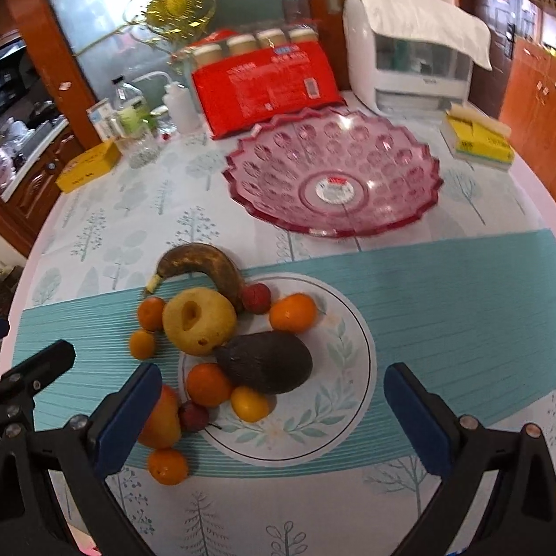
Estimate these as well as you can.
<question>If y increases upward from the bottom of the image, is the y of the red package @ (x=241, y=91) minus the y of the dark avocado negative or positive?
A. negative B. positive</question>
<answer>B.</answer>
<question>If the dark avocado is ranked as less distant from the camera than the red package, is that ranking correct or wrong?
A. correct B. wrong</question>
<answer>A.</answer>
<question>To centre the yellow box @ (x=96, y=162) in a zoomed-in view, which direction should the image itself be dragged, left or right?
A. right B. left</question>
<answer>A.</answer>
